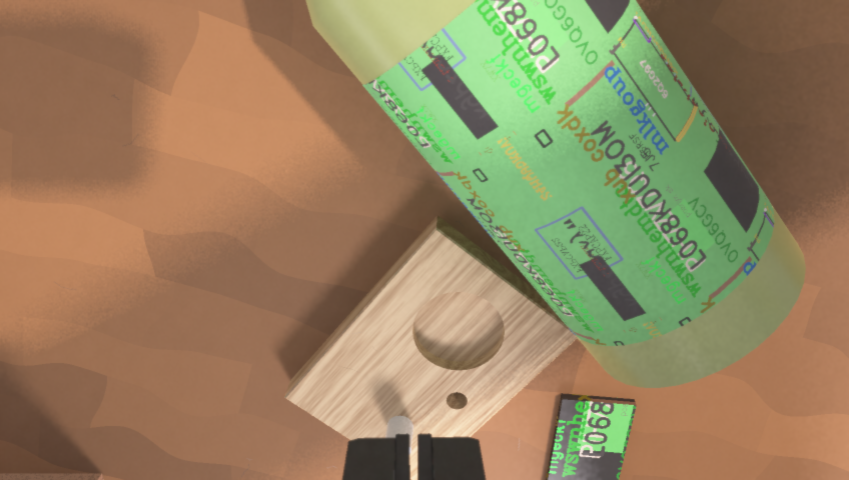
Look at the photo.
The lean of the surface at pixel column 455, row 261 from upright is 90°.
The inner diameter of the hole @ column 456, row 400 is 0.7 cm.
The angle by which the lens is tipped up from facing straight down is 25°.
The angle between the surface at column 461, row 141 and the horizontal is 32°.
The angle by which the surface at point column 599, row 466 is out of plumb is 90°.
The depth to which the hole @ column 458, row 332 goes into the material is 0.5 cm.
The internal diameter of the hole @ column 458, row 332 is 2.8 cm.
